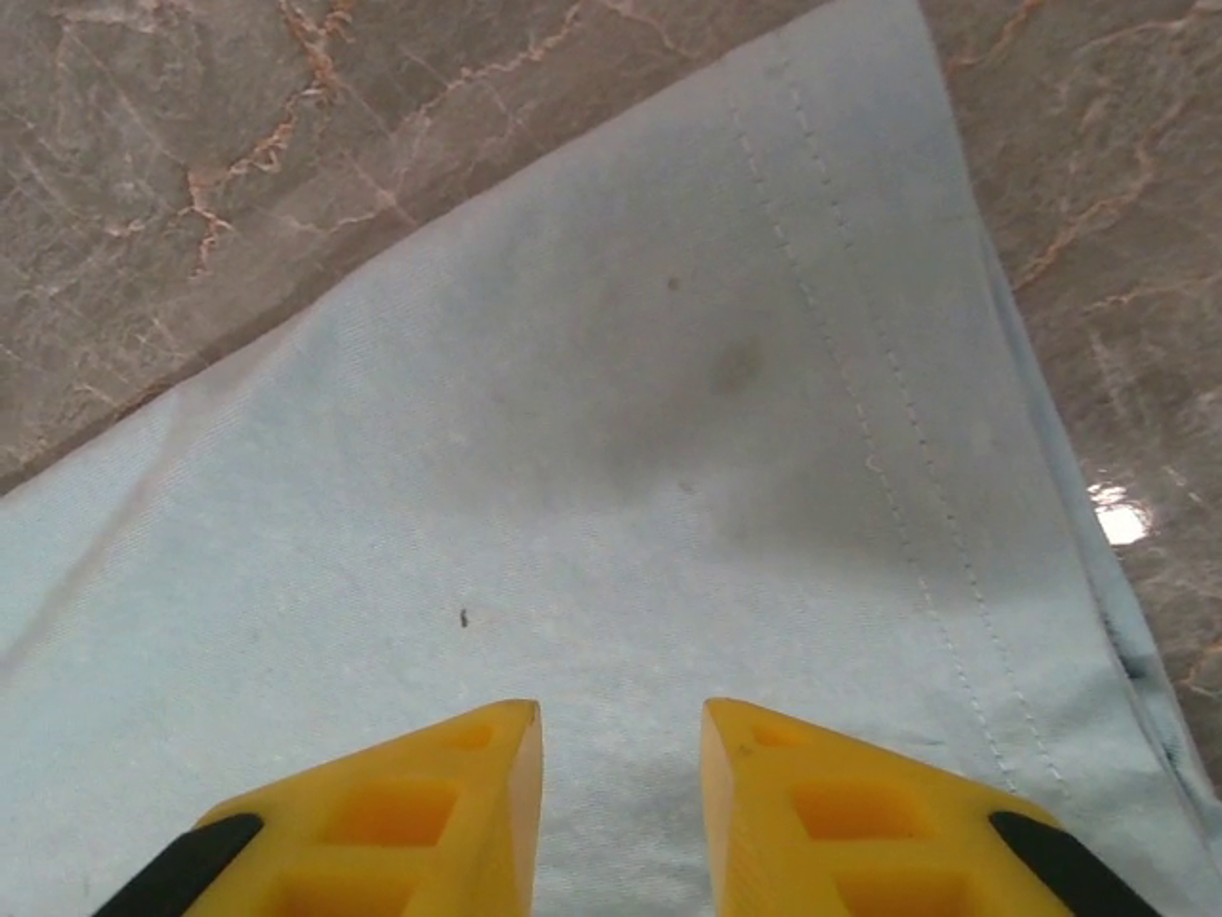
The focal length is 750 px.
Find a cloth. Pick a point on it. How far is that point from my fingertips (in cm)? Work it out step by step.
Where the fingertips would meet: at (621, 733), depth ~ 9.3 cm
Cloth: at (690, 415), depth ~ 11.4 cm
Forward = object depth - fingertip depth = 11.4 - 9.3 = 2.1 cm
Right of the fingertips ~ 1.0 cm
Down from the fingertips ~ -4.1 cm
Distance = sqrt(forward**2 + right**2 + down**2) = sqrt(2.1**2 + 1.0**2 + (-4.1)**2) = 4.7 cm
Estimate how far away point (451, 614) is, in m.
0.14
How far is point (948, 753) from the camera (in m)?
0.12
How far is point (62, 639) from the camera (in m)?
0.16
